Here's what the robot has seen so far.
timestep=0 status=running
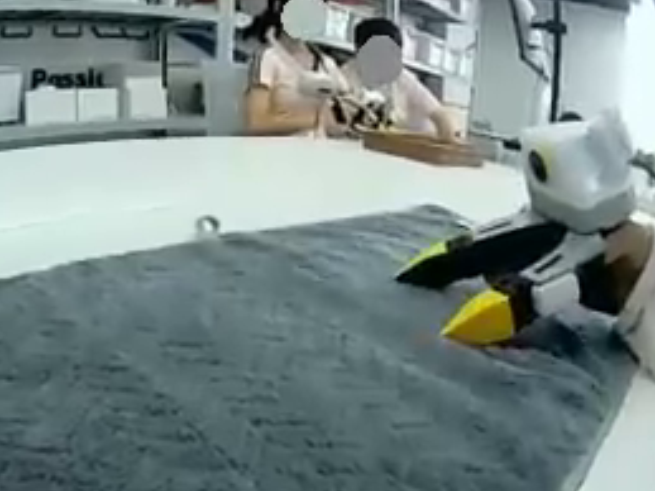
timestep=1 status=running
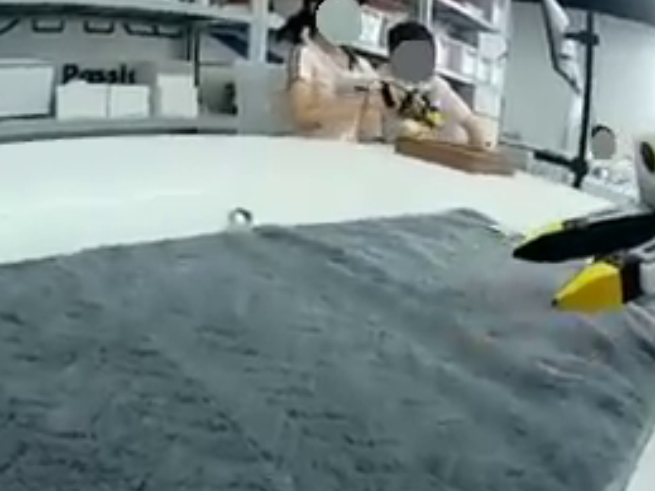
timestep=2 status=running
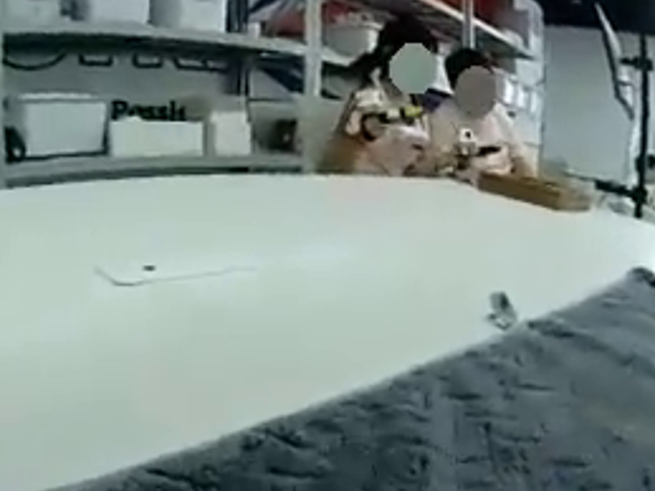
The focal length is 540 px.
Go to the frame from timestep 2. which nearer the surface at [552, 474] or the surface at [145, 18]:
surface at [552, 474]
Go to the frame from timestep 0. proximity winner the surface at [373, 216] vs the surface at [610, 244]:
surface at [610, 244]
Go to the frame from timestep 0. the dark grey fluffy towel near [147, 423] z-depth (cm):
19
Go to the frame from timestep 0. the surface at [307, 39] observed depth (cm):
180
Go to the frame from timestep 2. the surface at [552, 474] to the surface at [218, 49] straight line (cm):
279
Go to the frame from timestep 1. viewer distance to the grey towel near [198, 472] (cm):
15
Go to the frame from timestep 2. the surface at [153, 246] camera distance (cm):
42
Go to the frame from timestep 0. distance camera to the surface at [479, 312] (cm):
31
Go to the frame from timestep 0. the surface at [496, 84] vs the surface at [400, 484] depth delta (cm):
498
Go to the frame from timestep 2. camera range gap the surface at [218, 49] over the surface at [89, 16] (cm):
84
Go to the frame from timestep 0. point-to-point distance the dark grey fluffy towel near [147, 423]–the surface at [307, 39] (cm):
179
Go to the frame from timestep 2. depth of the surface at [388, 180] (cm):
124
